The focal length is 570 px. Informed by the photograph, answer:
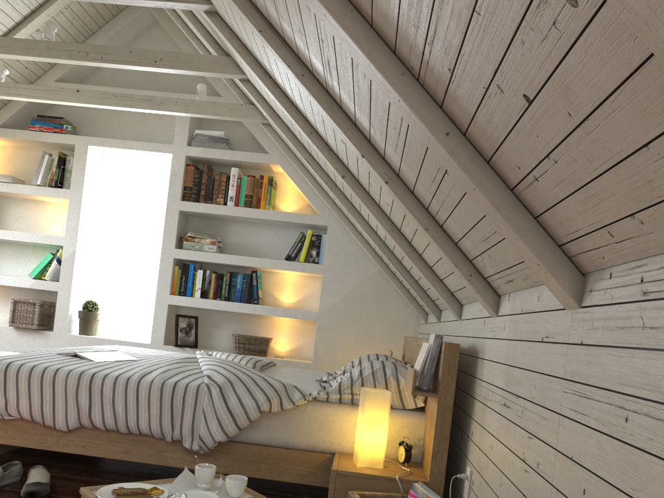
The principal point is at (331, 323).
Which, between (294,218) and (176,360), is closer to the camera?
(176,360)

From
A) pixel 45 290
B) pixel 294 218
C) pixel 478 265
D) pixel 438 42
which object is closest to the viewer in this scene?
pixel 438 42

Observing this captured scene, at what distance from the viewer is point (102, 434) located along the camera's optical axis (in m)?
2.10

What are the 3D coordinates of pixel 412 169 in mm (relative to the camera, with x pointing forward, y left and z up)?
(1400, -197, 377)

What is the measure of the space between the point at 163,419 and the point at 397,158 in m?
1.22

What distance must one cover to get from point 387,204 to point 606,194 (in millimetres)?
1328

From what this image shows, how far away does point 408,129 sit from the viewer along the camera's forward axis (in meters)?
1.20

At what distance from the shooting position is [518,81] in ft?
2.29

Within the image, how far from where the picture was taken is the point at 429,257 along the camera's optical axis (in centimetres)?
202

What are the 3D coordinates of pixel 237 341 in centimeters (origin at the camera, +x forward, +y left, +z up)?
(389, 65, -12)

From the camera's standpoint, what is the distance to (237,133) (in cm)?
412

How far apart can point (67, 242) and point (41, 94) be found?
3.22 ft

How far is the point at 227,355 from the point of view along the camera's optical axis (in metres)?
3.05

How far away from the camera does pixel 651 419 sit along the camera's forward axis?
2.22 feet

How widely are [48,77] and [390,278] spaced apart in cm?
283

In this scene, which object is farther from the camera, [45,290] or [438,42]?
[45,290]

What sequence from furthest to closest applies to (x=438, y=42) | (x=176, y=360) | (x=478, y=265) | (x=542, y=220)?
(x=176, y=360)
(x=478, y=265)
(x=542, y=220)
(x=438, y=42)

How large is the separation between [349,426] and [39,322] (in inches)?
114

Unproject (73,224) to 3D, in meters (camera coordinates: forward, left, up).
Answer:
(3.98, 1.80, 0.69)

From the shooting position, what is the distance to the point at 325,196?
3.39 m

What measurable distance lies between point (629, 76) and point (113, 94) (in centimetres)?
349

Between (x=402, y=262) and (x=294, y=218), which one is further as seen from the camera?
(x=294, y=218)

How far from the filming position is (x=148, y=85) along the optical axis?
4171mm
